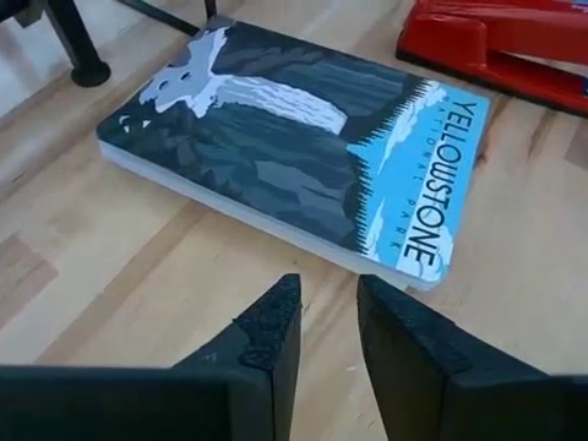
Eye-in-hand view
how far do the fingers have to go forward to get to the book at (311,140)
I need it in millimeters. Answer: 153 mm or so.
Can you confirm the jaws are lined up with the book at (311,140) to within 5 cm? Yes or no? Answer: yes
